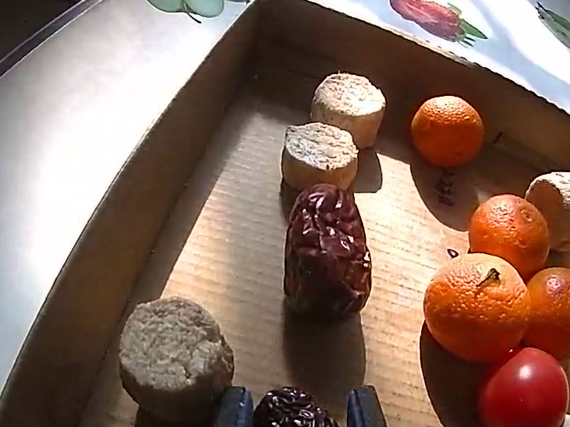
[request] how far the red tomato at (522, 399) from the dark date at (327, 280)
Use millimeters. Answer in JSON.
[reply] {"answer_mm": 67}
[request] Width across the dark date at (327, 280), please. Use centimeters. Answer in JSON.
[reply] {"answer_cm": 2.4}
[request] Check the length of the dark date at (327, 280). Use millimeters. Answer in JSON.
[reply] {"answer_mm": 41}
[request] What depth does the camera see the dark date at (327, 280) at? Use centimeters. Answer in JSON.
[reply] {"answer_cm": 13.1}
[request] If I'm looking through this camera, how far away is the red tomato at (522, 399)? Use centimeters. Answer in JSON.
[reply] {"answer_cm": 12.6}
